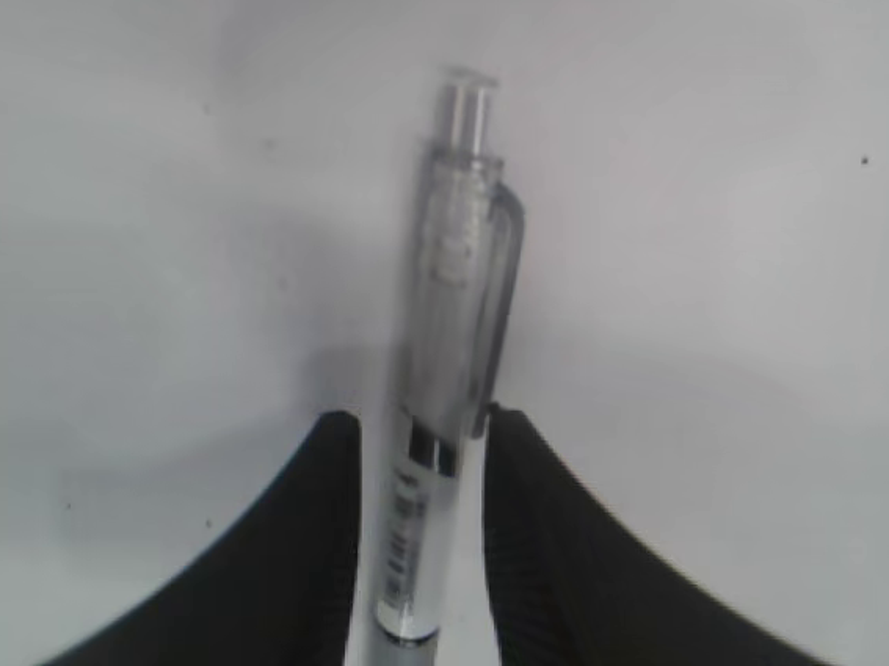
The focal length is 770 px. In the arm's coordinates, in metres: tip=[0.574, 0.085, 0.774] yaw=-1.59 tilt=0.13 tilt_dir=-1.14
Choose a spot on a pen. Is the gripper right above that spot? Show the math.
Pen: at (450, 336)
Where the gripper would land: (420, 449)
Offset right in the image ≈ 0.005 m
Offset up in the image ≈ 0.020 m
Image right, in the arm's axes = (cos(yaw), sin(yaw)) = (cos(-1.59), sin(-1.59)) = (-0.019, -1.000)
Image up, in the arm's axes = (-sin(yaw), cos(yaw)) = (1.000, -0.019)
Move = offset right × image right + offset up × image up = 0.005 × (-0.019, -1.000) + 0.020 × (1.000, -0.019) = (0.020, -0.005) m
Goal = tip + move = (0.574, 0.085) + (0.020, -0.005) = (0.594, 0.080) m
Distance to move = √(0.020² + (-0.005)²) = 0.021 m
Lined up (within 0.02 m)? 0.021 ≥ 0.02, so no
